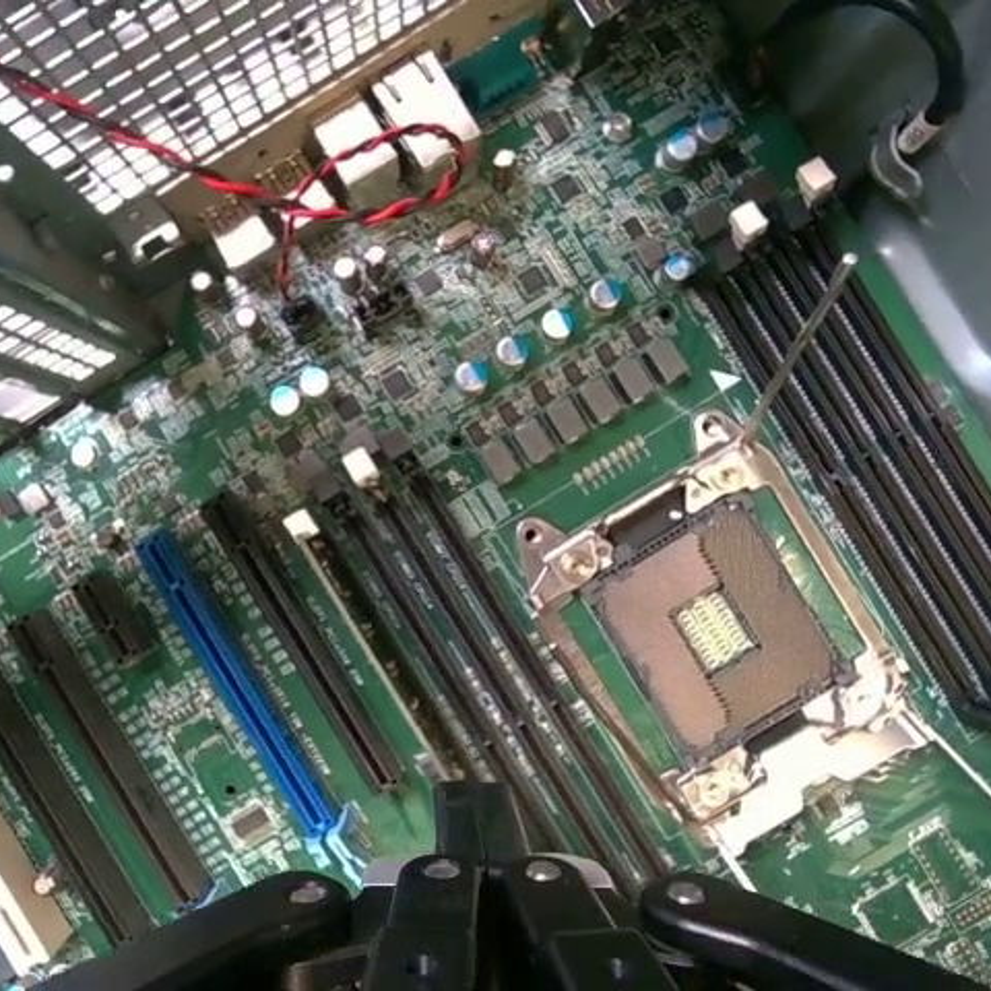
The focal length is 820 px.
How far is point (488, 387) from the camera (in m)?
0.221
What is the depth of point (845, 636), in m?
0.218
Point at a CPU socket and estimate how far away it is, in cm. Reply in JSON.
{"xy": [713, 630], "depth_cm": 22.0}
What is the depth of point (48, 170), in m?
0.159
